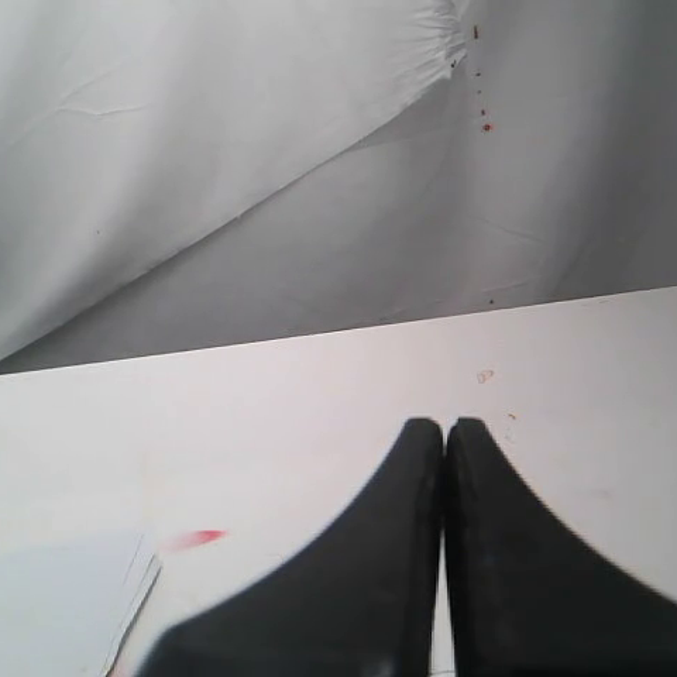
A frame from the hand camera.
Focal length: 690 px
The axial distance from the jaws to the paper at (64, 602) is 21.7 cm.
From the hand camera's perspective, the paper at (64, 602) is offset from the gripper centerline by 22.2 cm down.
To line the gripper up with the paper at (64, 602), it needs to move 20.9 cm left.
